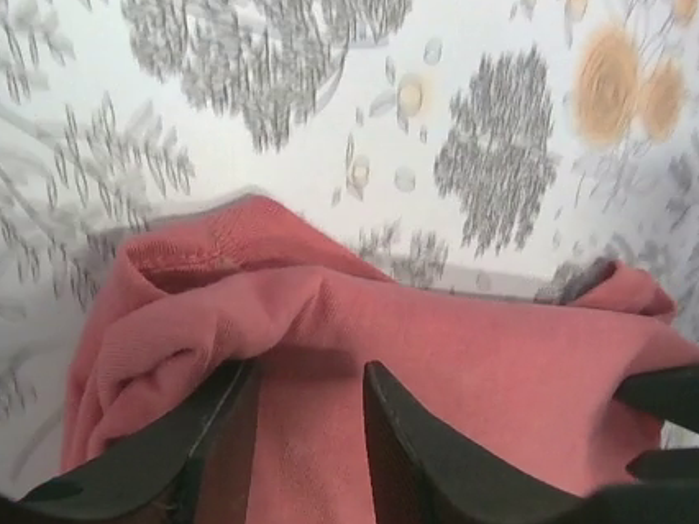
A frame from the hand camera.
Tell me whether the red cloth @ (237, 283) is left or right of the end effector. left
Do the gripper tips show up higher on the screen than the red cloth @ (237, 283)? no
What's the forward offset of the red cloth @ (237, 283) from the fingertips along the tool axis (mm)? 8
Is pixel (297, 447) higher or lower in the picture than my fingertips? lower
